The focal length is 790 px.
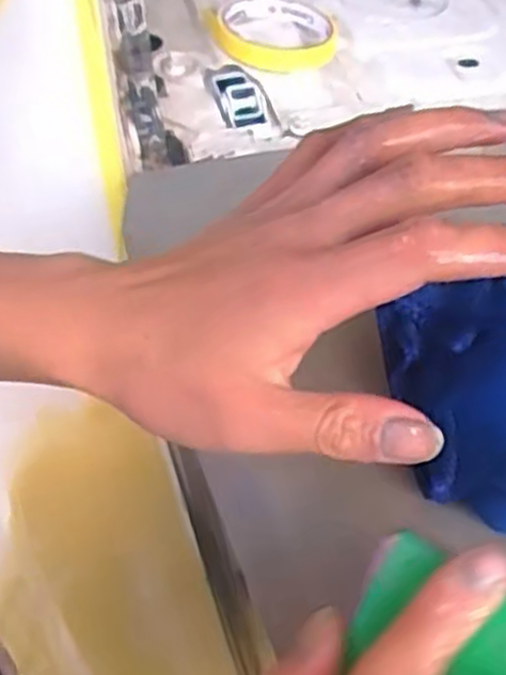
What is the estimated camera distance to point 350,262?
0.801ft

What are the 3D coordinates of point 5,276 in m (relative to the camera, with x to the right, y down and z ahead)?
(-0.088, -0.021, 0.303)

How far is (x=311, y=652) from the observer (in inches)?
8.86

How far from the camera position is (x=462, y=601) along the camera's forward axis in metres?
0.21

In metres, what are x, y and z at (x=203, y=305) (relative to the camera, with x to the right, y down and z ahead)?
(-0.015, -0.009, 0.260)

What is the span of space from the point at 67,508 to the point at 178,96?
0.29 m

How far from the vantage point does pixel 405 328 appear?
12.10 inches

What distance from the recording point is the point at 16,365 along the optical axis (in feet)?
0.94

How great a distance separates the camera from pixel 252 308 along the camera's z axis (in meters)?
0.26

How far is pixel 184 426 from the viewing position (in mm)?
265

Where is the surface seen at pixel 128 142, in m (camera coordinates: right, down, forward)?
(-0.075, -0.121, 0.522)

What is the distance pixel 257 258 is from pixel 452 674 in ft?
0.46

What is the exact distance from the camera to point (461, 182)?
0.25 meters

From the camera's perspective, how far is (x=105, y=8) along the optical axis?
1.816 feet
